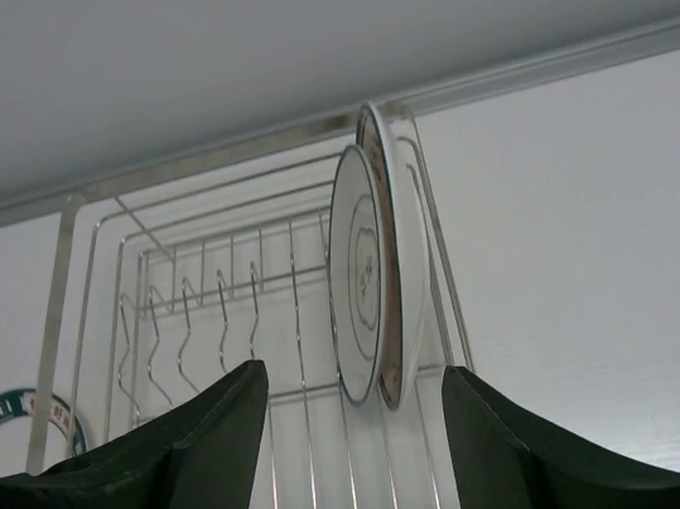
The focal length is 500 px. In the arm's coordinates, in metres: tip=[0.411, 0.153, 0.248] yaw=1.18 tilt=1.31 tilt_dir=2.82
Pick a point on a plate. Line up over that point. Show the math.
Plate: pixel (403, 213)
Spot straight below the gripper: (443, 476)
Gap right in the picture: about 0.010 m (as if seen from straight overhead; perspective puts the point's pixel left of the landing spot)
Gap up in the picture: about 0.100 m
Picture right, in the arm's axes = (cos(yaw), sin(yaw)) = (cos(1.18), sin(1.18)) = (0.381, 0.925)
Picture up, in the arm's axes = (-sin(yaw), cos(yaw)) = (-0.925, 0.381)
Move = gap right * picture right + gap up * picture up = 0.010 * (0.381, 0.925) + 0.100 * (-0.925, 0.381) = (-0.089, 0.047) m
New position = tip + move = (0.411, 0.153) + (-0.089, 0.047) = (0.322, 0.200) m
Length of the move = sqrt((-0.089)^2 + 0.047^2) = 0.101 m
Lined up already (within 0.02 m)? 0.101 >= 0.02, so no
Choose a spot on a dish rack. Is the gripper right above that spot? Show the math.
Dish rack: pixel (189, 276)
Spot straight below the gripper: (443, 476)
Gap right in the picture: about -0.237 m
Gap up in the picture: about 0.200 m
Picture right, in the arm's axes = (cos(yaw), sin(yaw)) = (cos(1.18), sin(1.18)) = (0.381, 0.925)
Picture up, in the arm's axes = (-sin(yaw), cos(yaw)) = (-0.925, 0.381)
Move = gap right * picture right + gap up * picture up = -0.237 * (0.381, 0.925) + 0.200 * (-0.925, 0.381) = (-0.275, -0.143) m
New position = tip + move = (0.411, 0.153) + (-0.275, -0.143) = (0.136, 0.010) m
Length of the move = sqrt((-0.275)^2 + (-0.143)^2) = 0.310 m
Lined up (within 0.02 m)? 0.310 >= 0.02, so no
